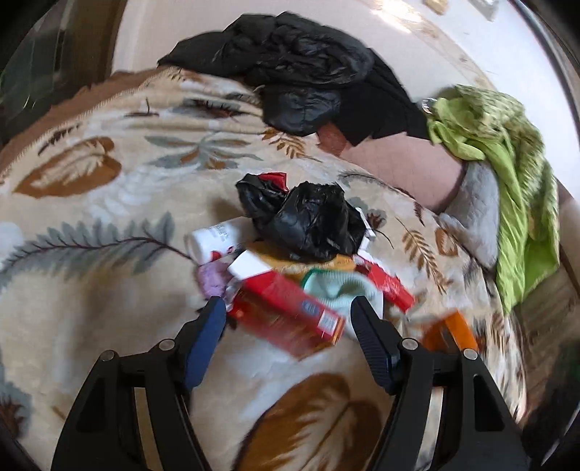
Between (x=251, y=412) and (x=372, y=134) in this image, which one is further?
(x=372, y=134)

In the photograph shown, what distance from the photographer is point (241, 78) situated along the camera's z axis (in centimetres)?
40.8

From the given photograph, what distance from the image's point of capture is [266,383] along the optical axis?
144mm

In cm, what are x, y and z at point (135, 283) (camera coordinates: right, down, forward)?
(-11.9, 3.2, 14.1)

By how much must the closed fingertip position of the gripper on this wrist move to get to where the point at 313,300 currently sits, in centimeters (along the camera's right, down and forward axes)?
(1.7, 0.5, 1.7)

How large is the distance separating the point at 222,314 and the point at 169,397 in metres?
0.058

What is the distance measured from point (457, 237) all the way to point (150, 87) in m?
0.856

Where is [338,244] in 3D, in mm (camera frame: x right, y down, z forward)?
(38, 2, 167)

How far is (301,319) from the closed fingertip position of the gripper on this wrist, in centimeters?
1.7

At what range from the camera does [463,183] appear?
520 millimetres

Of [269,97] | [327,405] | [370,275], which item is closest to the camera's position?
[327,405]

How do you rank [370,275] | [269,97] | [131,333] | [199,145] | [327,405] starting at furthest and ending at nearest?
[269,97]
[199,145]
[370,275]
[327,405]
[131,333]

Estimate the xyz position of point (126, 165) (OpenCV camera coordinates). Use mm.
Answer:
(-196, -92, 206)

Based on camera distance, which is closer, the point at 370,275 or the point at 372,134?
the point at 370,275

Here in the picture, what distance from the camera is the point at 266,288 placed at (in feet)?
0.456

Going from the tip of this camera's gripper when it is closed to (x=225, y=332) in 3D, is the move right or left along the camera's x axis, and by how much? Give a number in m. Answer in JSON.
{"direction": "left", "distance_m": 0.049}

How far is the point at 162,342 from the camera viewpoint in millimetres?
70

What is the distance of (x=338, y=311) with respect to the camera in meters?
0.154

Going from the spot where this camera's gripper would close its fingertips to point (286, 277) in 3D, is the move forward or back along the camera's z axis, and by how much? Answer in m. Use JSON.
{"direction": "forward", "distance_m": 0.032}

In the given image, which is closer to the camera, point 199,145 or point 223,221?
point 223,221

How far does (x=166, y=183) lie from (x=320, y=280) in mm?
181

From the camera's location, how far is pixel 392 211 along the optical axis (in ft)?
1.373

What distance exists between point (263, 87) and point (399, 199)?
41.1 cm

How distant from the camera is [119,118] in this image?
9.41 inches

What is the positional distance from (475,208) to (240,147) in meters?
0.631

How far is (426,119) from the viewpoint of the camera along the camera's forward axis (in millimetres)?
500

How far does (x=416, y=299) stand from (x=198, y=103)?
0.504 metres
